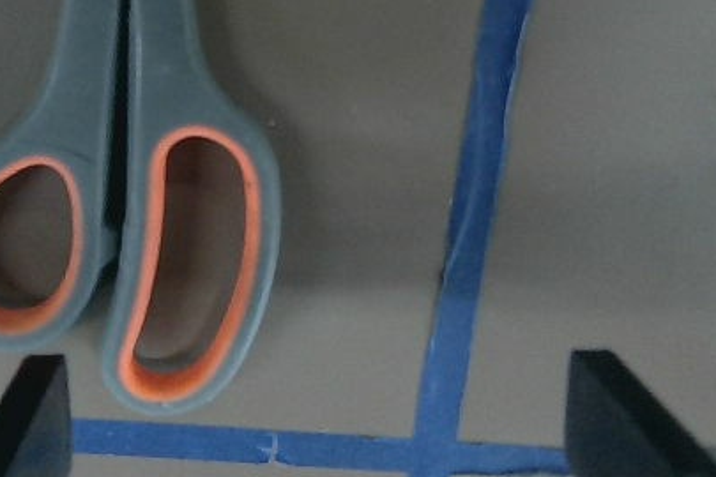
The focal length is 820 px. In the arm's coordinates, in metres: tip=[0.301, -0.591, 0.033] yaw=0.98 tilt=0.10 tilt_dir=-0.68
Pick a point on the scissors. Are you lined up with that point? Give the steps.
Scissors: pixel (131, 94)
Going straight down, the gripper lands at: (303, 361)
Gap right in the picture ~ -0.036 m
Gap up in the picture ~ 0.065 m
Picture right, in the arm's axes = (cos(yaw), sin(yaw)) = (cos(0.98), sin(0.98)) = (0.557, 0.830)
Picture up, in the arm's axes = (-sin(yaw), cos(yaw)) = (-0.830, 0.557)
Move = gap right * picture right + gap up * picture up = -0.036 * (0.557, 0.830) + 0.065 * (-0.830, 0.557) = (-0.074, 0.006) m
New position = tip + move = (0.301, -0.591) + (-0.074, 0.006) = (0.227, -0.585) m
Length of the move = sqrt((-0.074)**2 + 0.006**2) = 0.074 m
Lined up (within 0.02 m)? 0.074 >= 0.02, so no
